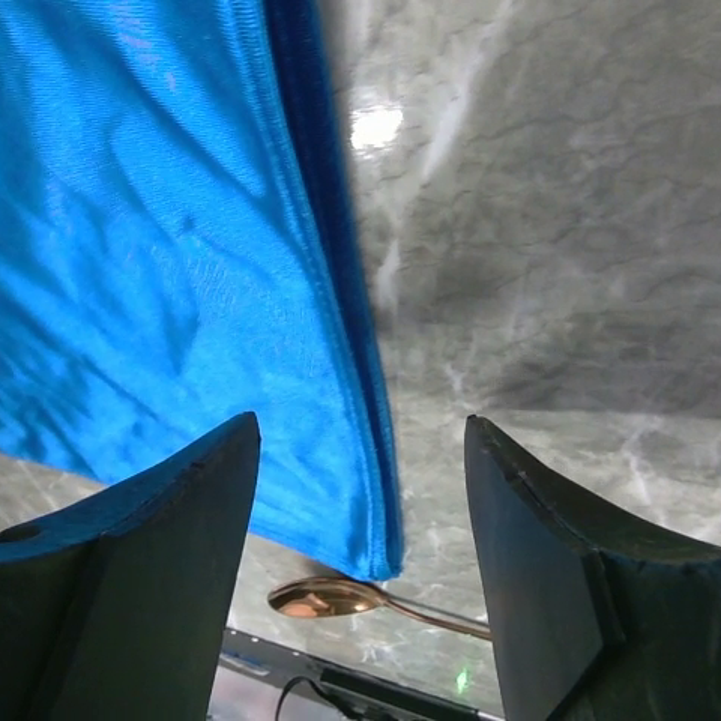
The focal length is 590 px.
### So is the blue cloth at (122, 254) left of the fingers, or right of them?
Looks like left.

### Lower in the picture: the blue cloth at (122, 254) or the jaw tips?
In the picture, the jaw tips appear lower than the blue cloth at (122, 254).

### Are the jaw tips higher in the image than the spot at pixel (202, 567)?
Yes.

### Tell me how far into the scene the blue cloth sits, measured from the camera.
Depth: 0.168 m.

